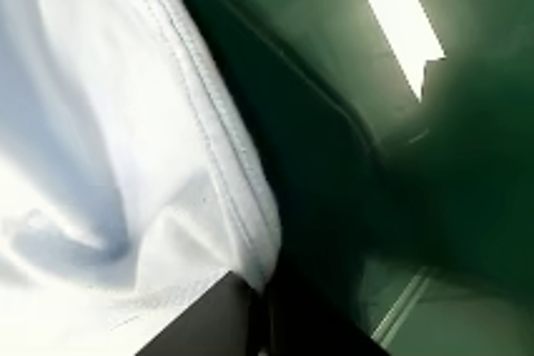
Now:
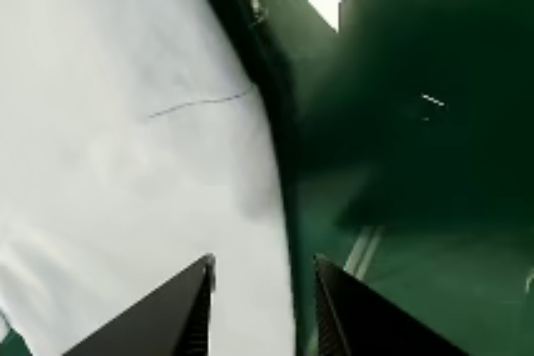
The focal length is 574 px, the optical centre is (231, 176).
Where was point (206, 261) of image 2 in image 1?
on the gripper
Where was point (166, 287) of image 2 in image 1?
on the gripper
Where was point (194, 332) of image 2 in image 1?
on the gripper
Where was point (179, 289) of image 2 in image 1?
on the gripper
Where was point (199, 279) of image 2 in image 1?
on the gripper
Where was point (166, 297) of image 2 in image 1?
on the gripper
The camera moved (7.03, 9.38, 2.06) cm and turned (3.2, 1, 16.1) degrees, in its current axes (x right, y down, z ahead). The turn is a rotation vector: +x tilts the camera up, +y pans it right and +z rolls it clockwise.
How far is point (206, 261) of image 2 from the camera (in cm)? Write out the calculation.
Same point in image 1: it moves with the camera, so can't triangulate
Depth by eye ≈ 16.1 cm
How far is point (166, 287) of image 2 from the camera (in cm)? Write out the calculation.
Same point in image 1: it moves with the camera, so can't triangulate
Depth by eye ≈ 14.2 cm
